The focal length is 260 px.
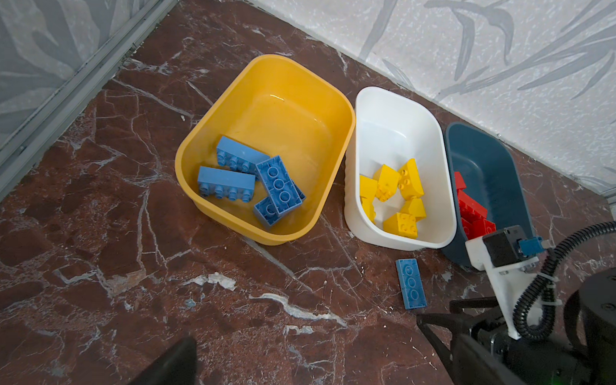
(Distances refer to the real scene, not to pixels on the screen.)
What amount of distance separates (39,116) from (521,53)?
0.802 meters

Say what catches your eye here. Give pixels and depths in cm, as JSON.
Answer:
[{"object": "blue lego", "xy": [411, 284], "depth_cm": 36.1}, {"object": "yellow tub", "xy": [284, 106], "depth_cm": 43.1}, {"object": "dark teal tub", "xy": [480, 154], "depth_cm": 50.6}]

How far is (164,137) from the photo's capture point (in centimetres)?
35.4

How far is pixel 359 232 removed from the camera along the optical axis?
35.0cm

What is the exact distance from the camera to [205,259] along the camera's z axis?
0.306m

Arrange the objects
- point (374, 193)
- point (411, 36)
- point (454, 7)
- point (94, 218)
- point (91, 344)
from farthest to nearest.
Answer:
point (411, 36) → point (454, 7) → point (374, 193) → point (94, 218) → point (91, 344)

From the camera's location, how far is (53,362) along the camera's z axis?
236mm

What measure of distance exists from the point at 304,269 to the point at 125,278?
193 mm

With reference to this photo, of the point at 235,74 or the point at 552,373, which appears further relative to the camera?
the point at 235,74

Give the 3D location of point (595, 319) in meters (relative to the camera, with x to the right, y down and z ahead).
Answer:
(0.179, 0.074, 0.146)

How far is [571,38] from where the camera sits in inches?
18.17

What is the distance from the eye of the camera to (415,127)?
1.533 ft

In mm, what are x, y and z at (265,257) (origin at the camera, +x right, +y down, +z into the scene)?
(-52, 77, 327)

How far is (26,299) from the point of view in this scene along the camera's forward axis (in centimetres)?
24.9

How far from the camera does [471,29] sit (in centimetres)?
49.3

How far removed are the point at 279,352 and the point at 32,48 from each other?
17.63 inches

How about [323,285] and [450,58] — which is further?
[450,58]

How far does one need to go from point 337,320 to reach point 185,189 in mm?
227
